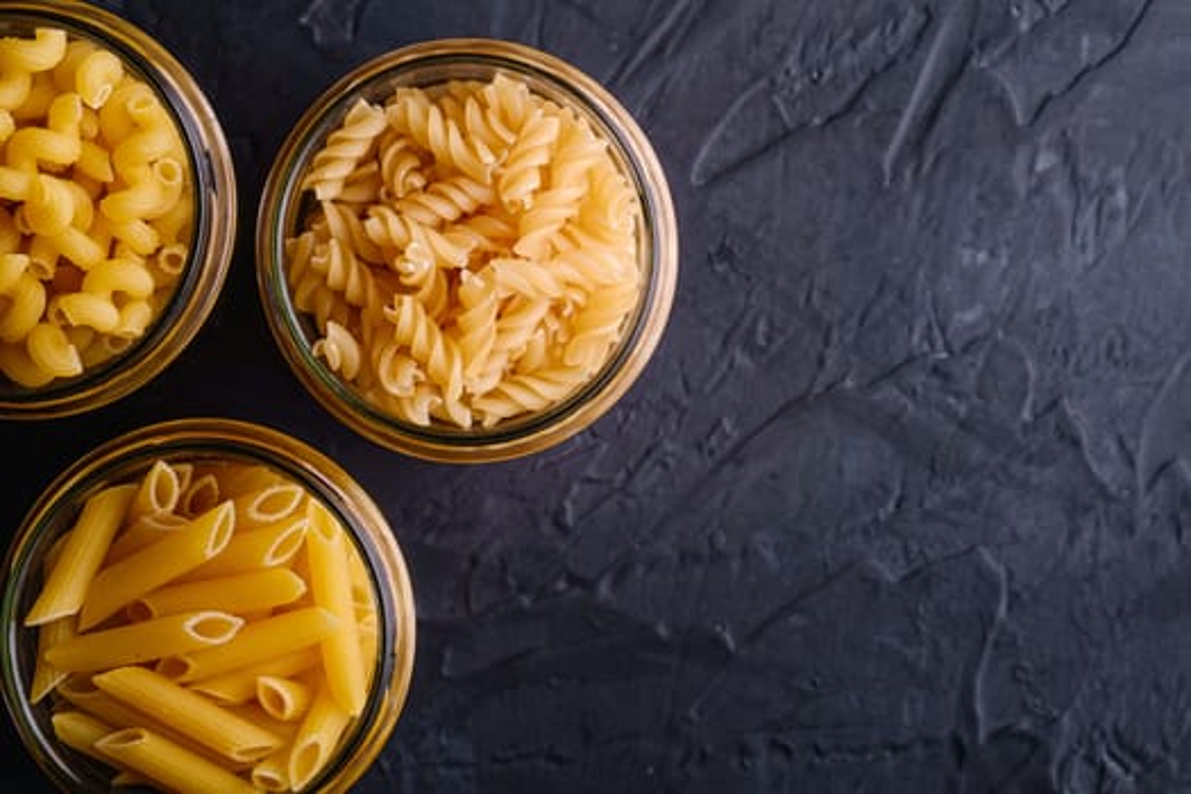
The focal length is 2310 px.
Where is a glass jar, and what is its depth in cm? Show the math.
Pixel: (429, 80)
Endpoints: (434, 44), (497, 457)
Span in pixels = sqrt((497 - 434)^2 + (457 - 44)^2) = 418 px
True span: about 10.1 cm
Distance = focal length * true span / span in pixels = 2310 * 10.1 / 418 = 55.8 cm
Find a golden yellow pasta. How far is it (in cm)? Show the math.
Pixel: (339, 606)
Endpoints: (318, 502), (352, 715)
Span in pixels = sqrt((352 - 318)^2 + (715 - 502)^2) = 216 px
True span: about 5.0 cm
Distance = focal length * true span / span in pixels = 2310 * 5.0 / 216 = 53.5 cm
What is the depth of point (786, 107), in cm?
59.4
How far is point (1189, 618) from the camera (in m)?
0.606
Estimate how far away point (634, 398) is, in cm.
58.9
